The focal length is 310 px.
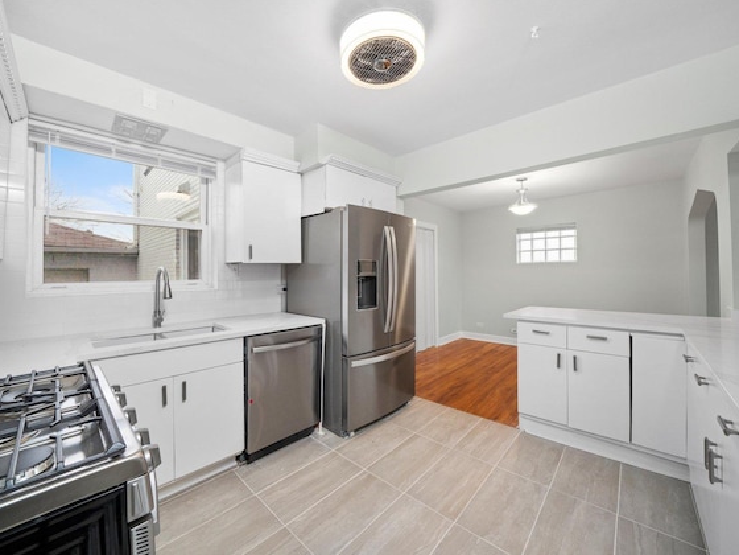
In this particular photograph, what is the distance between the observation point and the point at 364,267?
8.26ft

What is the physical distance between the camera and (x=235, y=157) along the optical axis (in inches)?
95.9

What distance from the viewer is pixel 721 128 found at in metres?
1.95

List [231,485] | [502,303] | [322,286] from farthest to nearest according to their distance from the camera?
1. [502,303]
2. [322,286]
3. [231,485]

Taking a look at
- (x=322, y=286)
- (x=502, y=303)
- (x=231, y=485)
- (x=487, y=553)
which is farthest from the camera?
(x=502, y=303)

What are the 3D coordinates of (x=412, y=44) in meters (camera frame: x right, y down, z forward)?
(0.20, -1.13, 1.52)

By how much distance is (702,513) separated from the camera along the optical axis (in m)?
1.49

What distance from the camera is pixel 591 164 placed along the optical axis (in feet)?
12.2

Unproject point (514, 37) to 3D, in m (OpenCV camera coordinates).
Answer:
(0.77, -1.30, 1.73)

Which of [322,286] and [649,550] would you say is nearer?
[649,550]

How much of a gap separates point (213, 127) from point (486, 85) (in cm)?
197

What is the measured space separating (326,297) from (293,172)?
112cm

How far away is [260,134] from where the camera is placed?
2566 millimetres

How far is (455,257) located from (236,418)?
4.97 m

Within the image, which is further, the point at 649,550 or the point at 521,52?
the point at 521,52

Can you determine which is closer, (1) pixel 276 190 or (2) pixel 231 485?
(2) pixel 231 485

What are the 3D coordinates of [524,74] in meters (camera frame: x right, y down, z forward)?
(0.98, -1.31, 2.05)

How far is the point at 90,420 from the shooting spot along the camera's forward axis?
2.34 ft

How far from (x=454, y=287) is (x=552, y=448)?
3.83 metres

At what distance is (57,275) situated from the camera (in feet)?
6.06

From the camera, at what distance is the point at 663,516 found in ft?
5.57

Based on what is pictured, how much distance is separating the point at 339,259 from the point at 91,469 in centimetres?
190

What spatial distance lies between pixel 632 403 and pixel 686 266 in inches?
129
